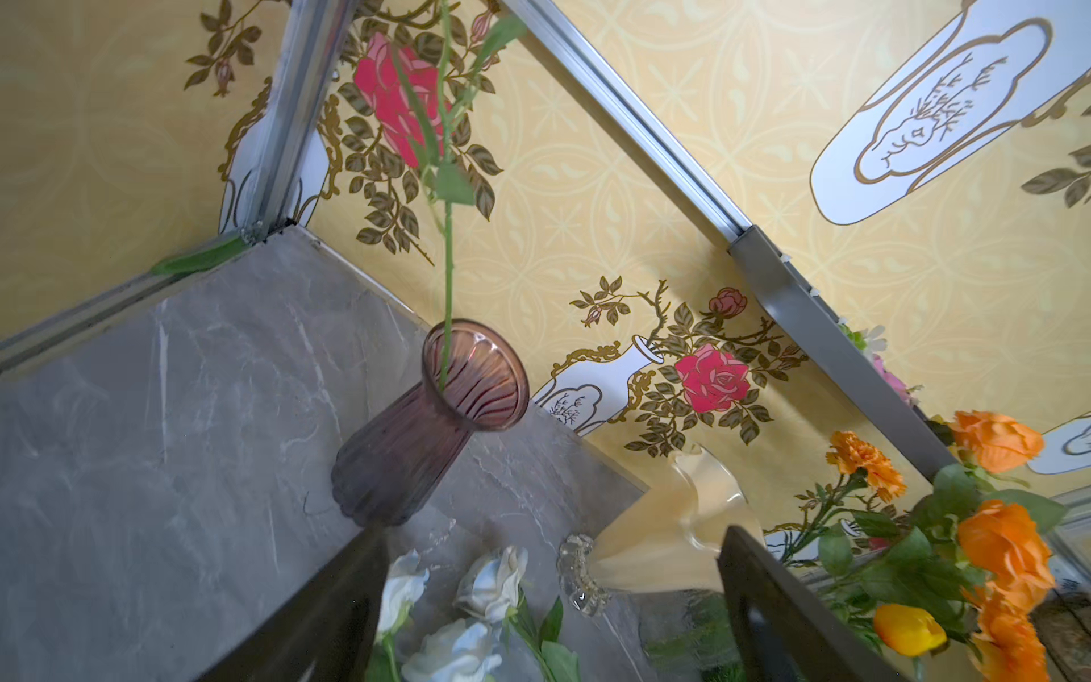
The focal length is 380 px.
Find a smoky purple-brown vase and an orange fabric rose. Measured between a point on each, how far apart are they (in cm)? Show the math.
Smoky purple-brown vase: pixel (395, 458), depth ≈ 33.2 cm
Orange fabric rose: pixel (854, 453), depth ≈ 40.6 cm
Offset across the image ≈ 46.0 cm
Depth offset = 40.6 - 33.2 = 7.4 cm
Straight-line distance = √(offset across the image² + depth offset²) = √(46.0² + 7.4²) = 46.6 cm
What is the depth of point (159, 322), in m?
0.371
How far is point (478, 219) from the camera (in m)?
0.516
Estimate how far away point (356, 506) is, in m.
0.366
